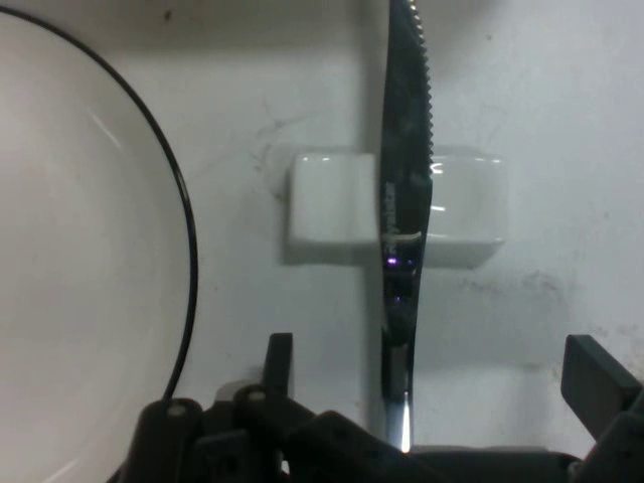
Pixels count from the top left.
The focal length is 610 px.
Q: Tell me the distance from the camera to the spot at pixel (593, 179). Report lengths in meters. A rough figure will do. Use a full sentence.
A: Looking through the camera, the spot at pixel (593, 179) is about 0.21 m away.
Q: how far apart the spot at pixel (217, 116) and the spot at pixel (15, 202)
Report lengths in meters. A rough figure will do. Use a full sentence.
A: The real-world distance between the spot at pixel (217, 116) and the spot at pixel (15, 202) is approximately 0.07 m.
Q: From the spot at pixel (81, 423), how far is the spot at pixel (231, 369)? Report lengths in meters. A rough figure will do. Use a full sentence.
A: A string stretched from the spot at pixel (81, 423) to the spot at pixel (231, 369) would measure 0.05 m.
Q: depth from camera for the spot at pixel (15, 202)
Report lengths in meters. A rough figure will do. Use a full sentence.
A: The depth at the spot at pixel (15, 202) is 0.21 m.
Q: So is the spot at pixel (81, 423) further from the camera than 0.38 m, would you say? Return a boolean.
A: false
